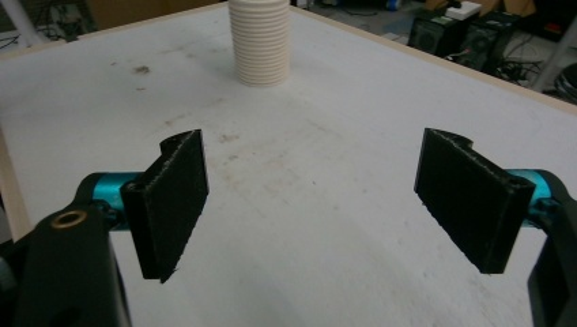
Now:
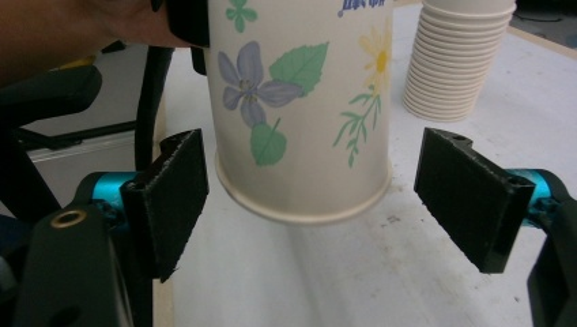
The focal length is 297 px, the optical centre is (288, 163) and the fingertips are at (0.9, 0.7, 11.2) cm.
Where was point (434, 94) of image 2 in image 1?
[255, 65]
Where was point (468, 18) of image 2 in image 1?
[263, 4]
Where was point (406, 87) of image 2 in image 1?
[235, 65]
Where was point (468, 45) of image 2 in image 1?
[268, 23]
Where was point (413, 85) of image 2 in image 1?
[238, 61]
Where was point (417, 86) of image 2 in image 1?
[241, 61]
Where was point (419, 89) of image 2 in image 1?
[243, 63]
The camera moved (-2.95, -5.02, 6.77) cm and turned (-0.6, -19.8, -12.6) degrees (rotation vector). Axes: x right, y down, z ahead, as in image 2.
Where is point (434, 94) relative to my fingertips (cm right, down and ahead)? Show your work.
Match in image 1: (255, 65)
Lens distortion: small
Corrected for the turn = (255, 65) rotated by (0.6, 19.8, 12.6) degrees = (382, 65)
Disparity in x = 382 - 434 = -52 px
Pixels from centre = 382 - 288 = 94 px
Depth = (focal length * move right - pixels from centre * move ahead) / disparity = (297 * (-2.95) - 94 * 6.77) / (-52) = (-876.15 - 636.38) / (-52) = -1512.53 / (-52) = 29.1 cm
Right of the camera = (x - centre x) * depth / focal length = (434 - 288) * 29.1 / 297 = 14.3 cm
Down from the camera = (y - centre y) * depth / focal length = (94 - 163) * 29.1 / 297 = -6.8 cm
Offset = (right, down, depth) - fingertips = (14.3, -6.8, 29.1) - (0.9, 0.7, 11.2) = (13.4, -7.5, 17.9) cm
Would the fingertips close on that exact spot? no
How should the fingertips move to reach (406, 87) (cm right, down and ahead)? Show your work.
Match in image 1: (235, 65)
Lens distortion: small
Corrected for the turn = (235, 65) rotated by (0.6, 19.8, 12.6) degrees = (361, 63)
Disparity in x = 361 - 406 = -45 px
Pixels from centre = 361 - 288 = 73 px
Depth = (focal length * move right - pixels from centre * move ahead) / disparity = (297 * (-2.95) - 73 * 6.77) / (-45) = (-876.15 - 494.21) / (-45) = -1370.36 / (-45) = 30.5 cm
Right of the camera = (x - centre x) * depth / focal length = (406 - 288) * 30.5 / 297 = 12.1 cm
Down from the camera = (y - centre y) * depth / focal length = (87 - 163) * 30.5 / 297 = -7.8 cm
Offset = (right, down, depth) - fingertips = (12.1, -7.8, 30.5) - (0.9, 0.7, 11.2) = (11.2, -8.5, 19.3) cm
Would the fingertips close on that exact spot? no
